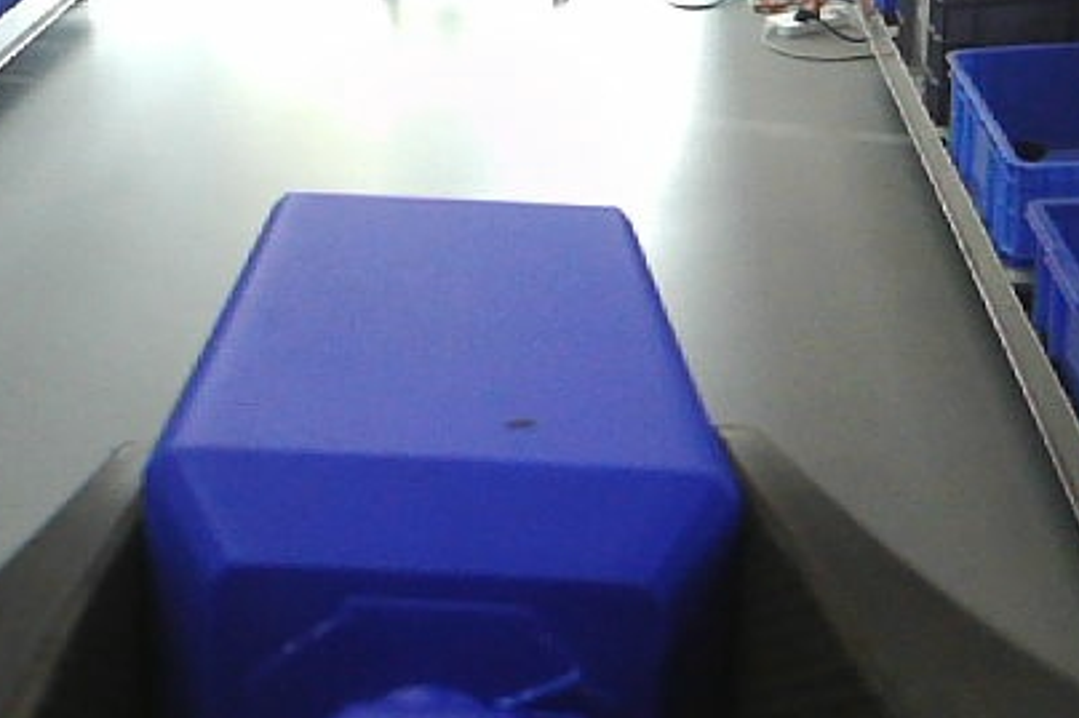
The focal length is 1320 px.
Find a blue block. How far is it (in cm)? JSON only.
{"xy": [447, 385], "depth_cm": 11.2}
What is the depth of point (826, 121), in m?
2.714
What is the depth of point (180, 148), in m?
2.552
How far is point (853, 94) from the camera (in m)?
2.842
